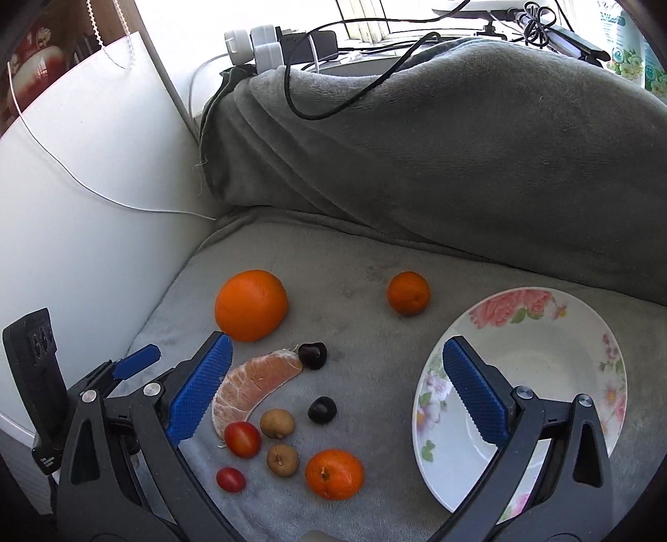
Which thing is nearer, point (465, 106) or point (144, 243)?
point (465, 106)

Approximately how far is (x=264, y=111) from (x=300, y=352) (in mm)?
268

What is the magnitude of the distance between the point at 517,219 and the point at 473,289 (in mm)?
81

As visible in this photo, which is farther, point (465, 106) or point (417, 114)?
point (417, 114)

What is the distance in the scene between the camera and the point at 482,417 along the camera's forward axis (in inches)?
2.56

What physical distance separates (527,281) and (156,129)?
1.749 ft

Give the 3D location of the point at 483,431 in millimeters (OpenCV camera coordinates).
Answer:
(50, 57, 62)

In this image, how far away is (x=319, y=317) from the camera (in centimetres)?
25.3

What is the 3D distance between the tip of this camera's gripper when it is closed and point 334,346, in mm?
107

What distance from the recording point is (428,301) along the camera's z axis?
21.8 cm

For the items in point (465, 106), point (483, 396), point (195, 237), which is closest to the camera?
point (483, 396)

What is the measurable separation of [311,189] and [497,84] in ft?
0.861

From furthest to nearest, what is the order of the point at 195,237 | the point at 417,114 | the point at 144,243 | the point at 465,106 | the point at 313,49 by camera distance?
1. the point at 195,237
2. the point at 144,243
3. the point at 313,49
4. the point at 417,114
5. the point at 465,106

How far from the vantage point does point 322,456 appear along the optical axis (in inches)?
5.51

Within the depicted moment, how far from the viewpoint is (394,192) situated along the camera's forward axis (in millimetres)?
261

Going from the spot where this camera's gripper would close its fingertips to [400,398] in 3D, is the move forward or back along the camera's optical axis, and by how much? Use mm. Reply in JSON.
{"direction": "forward", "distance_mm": 50}

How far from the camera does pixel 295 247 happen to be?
330mm

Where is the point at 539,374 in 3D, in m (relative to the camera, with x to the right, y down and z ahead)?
(0.163, 0.089, 0.142)

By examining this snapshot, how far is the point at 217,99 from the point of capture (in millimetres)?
270

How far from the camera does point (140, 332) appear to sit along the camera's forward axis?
1.054 feet

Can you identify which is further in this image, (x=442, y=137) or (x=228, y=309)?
(x=228, y=309)

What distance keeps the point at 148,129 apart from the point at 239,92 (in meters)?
0.167

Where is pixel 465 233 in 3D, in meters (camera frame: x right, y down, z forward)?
(0.136, -0.031, 0.243)

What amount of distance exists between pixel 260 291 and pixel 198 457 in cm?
19.1

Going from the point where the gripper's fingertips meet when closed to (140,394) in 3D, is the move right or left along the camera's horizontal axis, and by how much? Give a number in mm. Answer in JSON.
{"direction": "left", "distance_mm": 64}

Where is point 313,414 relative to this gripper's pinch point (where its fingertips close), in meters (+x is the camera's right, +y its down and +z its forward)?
(-0.019, 0.084, 0.049)

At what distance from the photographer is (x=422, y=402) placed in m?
0.151
